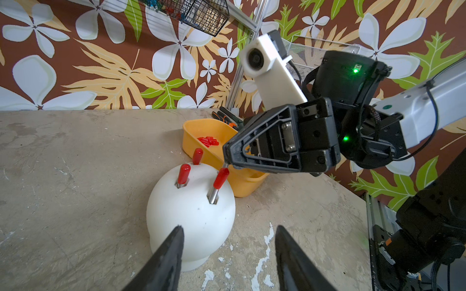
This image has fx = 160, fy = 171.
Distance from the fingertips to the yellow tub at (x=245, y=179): 22.9 cm.
